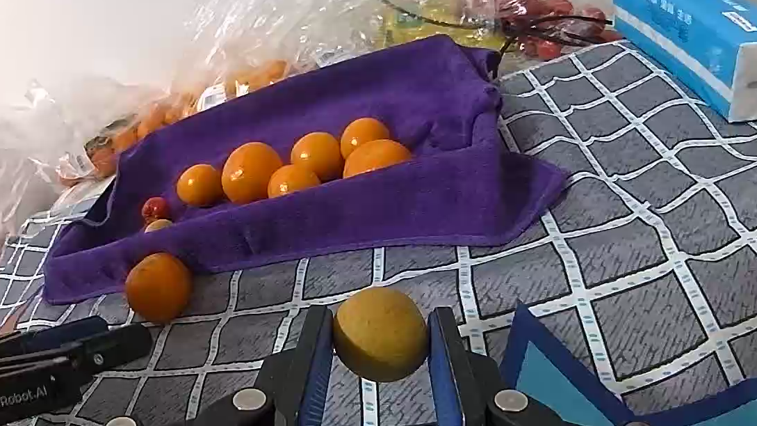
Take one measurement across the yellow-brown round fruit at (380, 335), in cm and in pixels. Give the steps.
Real size ≈ 2.6 cm
Opposite edges: (369, 288), (391, 381)
Size in pixels = sqrt((391 - 369)^2 + (381 - 288)^2) = 96 px
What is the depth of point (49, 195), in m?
0.57
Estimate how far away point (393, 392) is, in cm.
14.8
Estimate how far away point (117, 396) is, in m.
0.18
